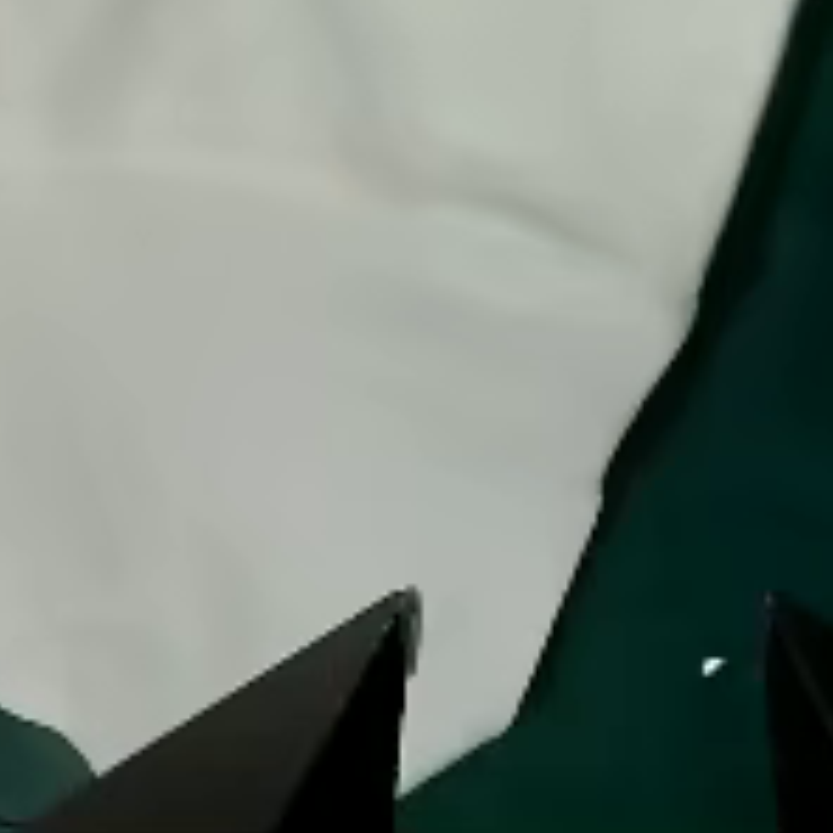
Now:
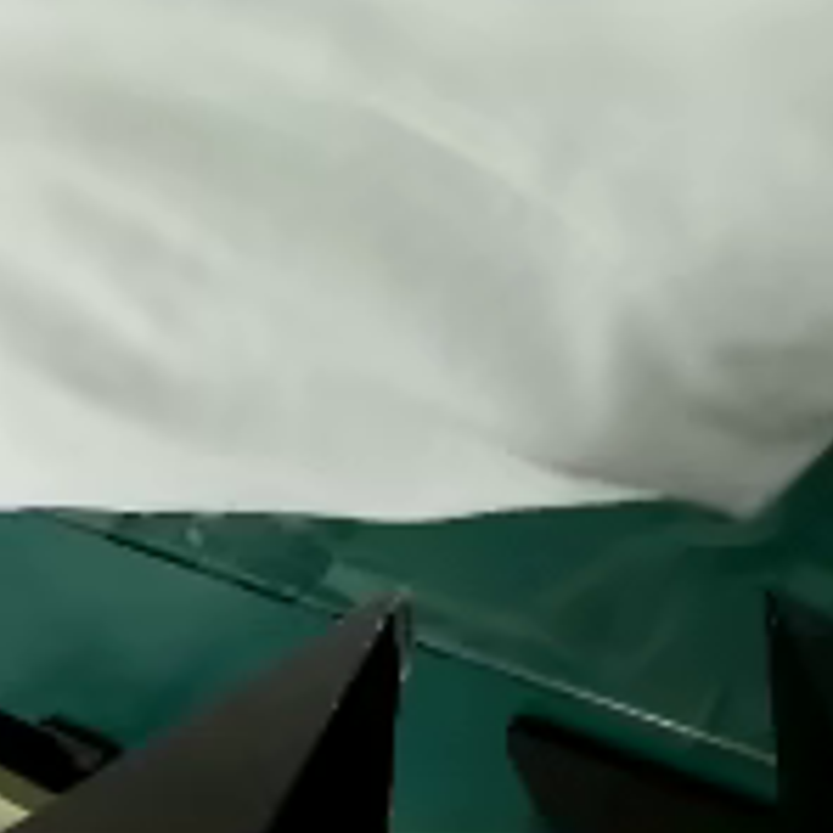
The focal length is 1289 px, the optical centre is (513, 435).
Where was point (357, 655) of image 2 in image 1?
on the gripper
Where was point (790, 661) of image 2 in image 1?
on the gripper
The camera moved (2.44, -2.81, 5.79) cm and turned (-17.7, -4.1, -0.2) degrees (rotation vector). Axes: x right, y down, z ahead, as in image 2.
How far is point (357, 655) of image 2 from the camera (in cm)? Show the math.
In image 1: it moves with the camera, so can't triangulate
Depth ~ 14.4 cm
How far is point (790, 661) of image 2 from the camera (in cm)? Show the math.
In image 1: it moves with the camera, so can't triangulate
Depth ~ 14.8 cm
